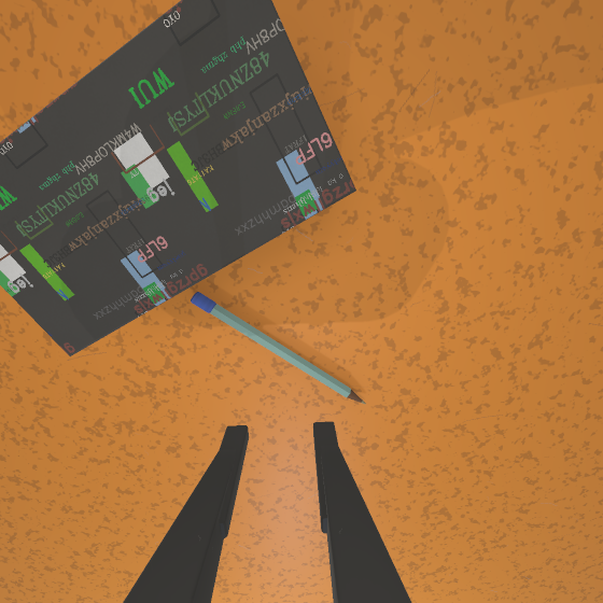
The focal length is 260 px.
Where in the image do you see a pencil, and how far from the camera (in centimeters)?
[271,345], 17.7 centimeters

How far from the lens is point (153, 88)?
0.090 metres

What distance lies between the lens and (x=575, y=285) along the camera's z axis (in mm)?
175

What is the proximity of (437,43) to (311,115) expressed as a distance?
10.1cm

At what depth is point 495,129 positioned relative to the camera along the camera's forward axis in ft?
0.475

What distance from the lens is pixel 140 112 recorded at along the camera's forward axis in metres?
0.093

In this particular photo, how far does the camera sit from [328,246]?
0.164 m

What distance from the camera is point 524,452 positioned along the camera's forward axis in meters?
0.223

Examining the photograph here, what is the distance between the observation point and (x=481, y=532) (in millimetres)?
256

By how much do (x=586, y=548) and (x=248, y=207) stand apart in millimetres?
463

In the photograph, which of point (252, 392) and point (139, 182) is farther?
point (252, 392)

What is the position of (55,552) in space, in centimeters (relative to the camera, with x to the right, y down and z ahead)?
(-24.8, 25.3, 25.8)

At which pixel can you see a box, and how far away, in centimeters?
(162,169), 9.9 centimeters

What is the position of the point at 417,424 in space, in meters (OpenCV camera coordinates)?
(0.096, 0.102, 0.212)

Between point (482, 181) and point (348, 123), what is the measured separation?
0.087 metres

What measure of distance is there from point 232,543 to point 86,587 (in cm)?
17.7

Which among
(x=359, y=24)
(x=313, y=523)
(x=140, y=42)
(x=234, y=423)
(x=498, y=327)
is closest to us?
(x=140, y=42)

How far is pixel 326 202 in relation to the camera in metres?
0.103

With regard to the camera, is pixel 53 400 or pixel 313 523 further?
pixel 313 523
